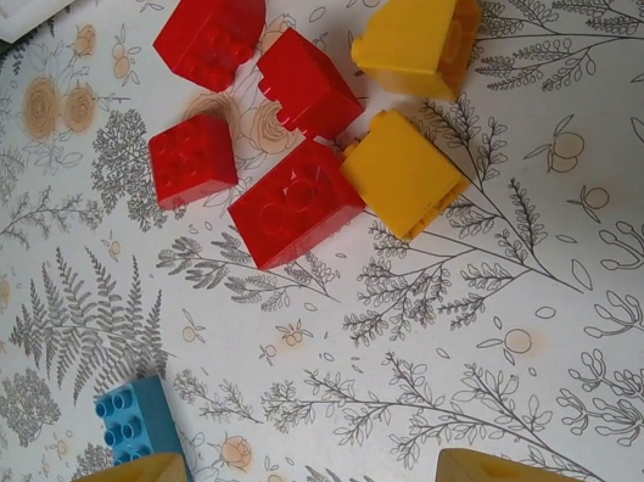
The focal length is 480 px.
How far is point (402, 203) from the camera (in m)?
0.174
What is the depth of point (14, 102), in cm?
32.2
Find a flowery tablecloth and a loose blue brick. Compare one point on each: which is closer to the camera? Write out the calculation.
Flowery tablecloth: pixel (497, 317), depth ≈ 17.5 cm
Loose blue brick: pixel (138, 420), depth ≈ 25.0 cm
Comparison: 17.5 < 25.0
Closer: flowery tablecloth
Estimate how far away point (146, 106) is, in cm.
25.9
